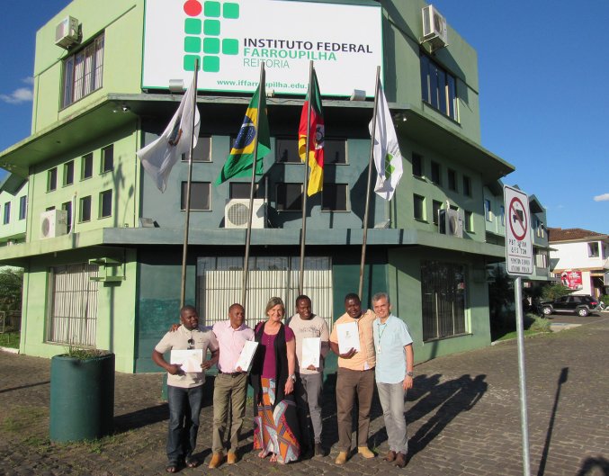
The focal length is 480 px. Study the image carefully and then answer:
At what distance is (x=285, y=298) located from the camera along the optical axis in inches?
480

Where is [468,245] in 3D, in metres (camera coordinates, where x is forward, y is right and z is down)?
(14.82, 5.02, 0.22)

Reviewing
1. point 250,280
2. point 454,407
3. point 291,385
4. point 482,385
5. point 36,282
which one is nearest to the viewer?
point 291,385

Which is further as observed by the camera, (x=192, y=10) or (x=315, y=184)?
(x=192, y=10)

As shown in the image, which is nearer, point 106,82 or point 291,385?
point 291,385

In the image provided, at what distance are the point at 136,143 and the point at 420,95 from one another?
844 cm

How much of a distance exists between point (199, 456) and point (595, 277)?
56437mm

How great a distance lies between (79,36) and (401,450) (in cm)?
1468

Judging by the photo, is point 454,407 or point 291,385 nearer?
point 291,385

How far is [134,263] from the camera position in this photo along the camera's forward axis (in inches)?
469

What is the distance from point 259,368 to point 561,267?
181ft

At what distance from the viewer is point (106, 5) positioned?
1384 centimetres

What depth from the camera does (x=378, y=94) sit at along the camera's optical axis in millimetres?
10320

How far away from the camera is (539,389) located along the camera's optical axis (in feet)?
31.0

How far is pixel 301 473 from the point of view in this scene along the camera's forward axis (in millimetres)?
5297

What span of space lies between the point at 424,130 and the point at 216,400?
35.3 ft

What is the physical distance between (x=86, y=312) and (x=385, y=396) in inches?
424

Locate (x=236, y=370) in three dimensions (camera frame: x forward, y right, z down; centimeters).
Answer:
(559, -79, 153)

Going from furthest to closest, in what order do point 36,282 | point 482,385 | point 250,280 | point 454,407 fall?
point 36,282, point 250,280, point 482,385, point 454,407

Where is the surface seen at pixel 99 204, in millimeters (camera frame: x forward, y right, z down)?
(13547, -5752, -933)

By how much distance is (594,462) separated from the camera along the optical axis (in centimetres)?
551

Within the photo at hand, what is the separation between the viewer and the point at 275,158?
1267 centimetres

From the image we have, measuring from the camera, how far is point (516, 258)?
14.4 feet
